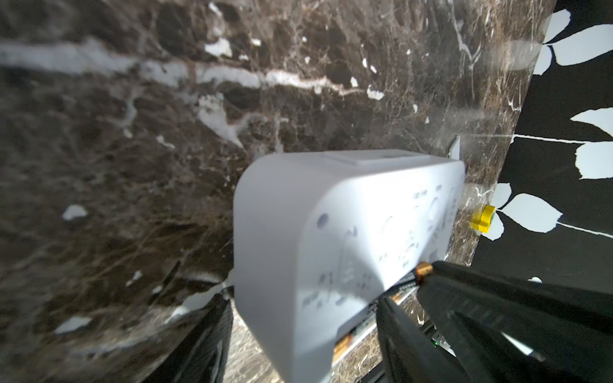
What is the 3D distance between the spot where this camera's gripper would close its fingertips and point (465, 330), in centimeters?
8.0

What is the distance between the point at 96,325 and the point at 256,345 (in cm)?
7.6

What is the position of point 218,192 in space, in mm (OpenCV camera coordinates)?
(-33, 2, 85)

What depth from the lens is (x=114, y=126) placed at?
6.1 cm

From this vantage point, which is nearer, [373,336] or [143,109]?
[143,109]

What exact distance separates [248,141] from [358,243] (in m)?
0.056

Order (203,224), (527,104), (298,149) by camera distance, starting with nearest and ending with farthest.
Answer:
(203,224), (298,149), (527,104)

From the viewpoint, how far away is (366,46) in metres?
0.120

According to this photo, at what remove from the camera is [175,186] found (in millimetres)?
75

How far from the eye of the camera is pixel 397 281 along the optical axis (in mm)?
105

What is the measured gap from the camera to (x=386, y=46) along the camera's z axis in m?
0.131

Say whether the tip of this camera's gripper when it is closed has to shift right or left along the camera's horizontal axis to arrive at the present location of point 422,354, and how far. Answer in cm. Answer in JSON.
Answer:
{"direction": "right", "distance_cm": 3.6}

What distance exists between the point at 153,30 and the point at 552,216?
2.459ft

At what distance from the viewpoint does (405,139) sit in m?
0.173

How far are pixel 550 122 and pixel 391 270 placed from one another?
0.694 meters

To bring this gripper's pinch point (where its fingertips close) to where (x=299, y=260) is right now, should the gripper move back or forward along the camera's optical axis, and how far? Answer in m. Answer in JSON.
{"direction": "back", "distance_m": 0.038}

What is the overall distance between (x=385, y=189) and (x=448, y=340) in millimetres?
87

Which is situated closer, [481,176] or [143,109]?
[143,109]

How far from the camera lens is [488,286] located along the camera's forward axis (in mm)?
100

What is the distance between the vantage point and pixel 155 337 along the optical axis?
0.271 ft

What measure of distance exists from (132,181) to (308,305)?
6.5cm

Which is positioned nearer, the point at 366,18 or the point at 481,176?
the point at 366,18

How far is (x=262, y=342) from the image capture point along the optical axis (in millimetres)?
79

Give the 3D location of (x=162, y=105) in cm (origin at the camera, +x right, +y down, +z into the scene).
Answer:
(-4.3, -2.4, 6.7)

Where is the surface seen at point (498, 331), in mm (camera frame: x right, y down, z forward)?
(82, 56, 88)

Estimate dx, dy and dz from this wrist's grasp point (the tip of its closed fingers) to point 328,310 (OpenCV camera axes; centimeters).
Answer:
(0.9, -1.3, -2.6)

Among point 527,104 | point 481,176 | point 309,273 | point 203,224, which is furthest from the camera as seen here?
point 527,104
